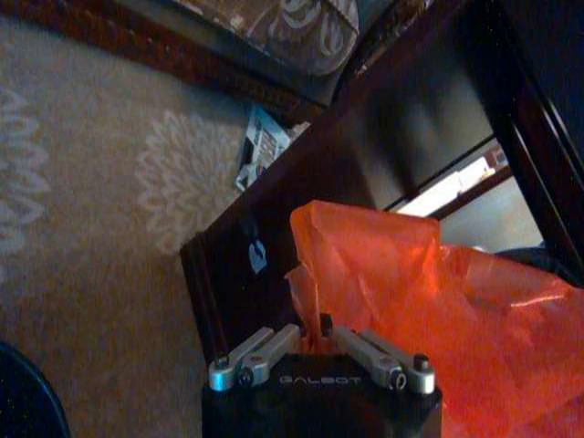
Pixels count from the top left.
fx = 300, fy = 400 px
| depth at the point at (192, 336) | 63 cm. |
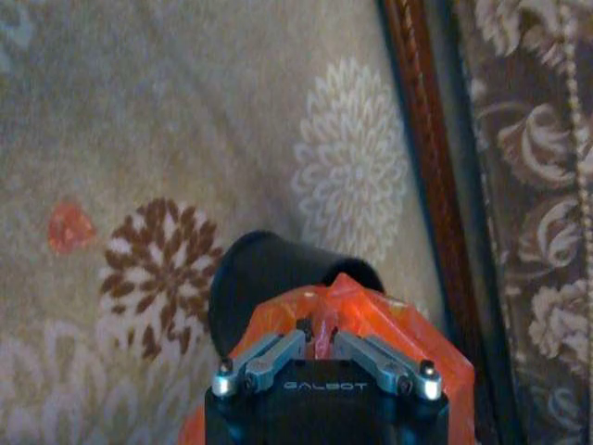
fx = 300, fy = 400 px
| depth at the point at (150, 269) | 51 cm. |
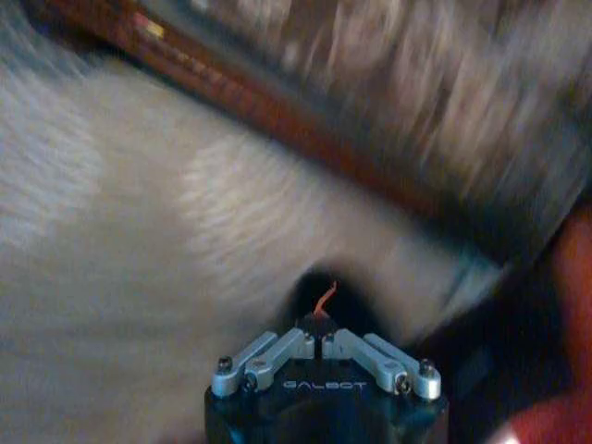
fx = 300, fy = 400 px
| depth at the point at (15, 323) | 43 cm. |
